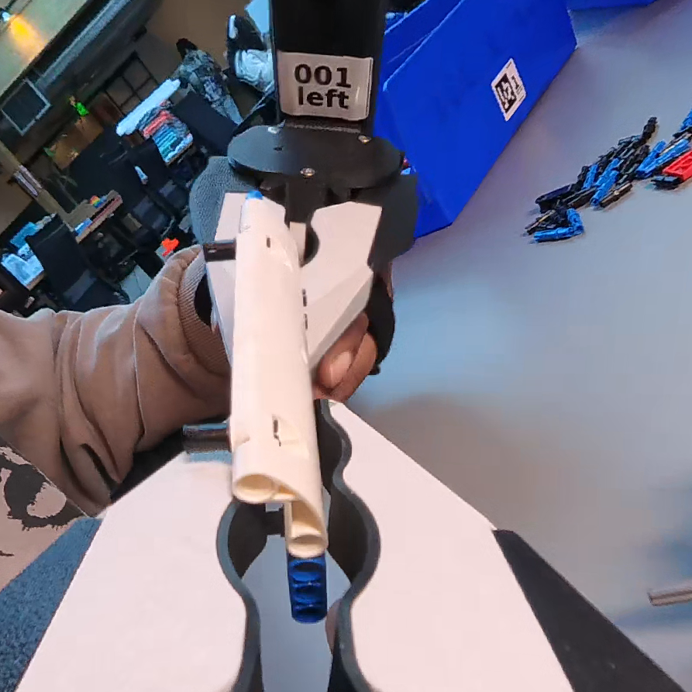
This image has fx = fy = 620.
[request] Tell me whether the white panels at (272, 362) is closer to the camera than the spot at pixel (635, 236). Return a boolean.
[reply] true
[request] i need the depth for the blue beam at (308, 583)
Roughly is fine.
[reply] 11 centimeters
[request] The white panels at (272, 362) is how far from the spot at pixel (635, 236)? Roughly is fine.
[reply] 25 centimeters
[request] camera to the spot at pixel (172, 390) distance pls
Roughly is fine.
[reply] 39 centimeters
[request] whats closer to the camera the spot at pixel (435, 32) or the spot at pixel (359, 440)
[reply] the spot at pixel (359, 440)
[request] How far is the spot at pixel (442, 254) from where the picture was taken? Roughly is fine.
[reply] 45 centimeters
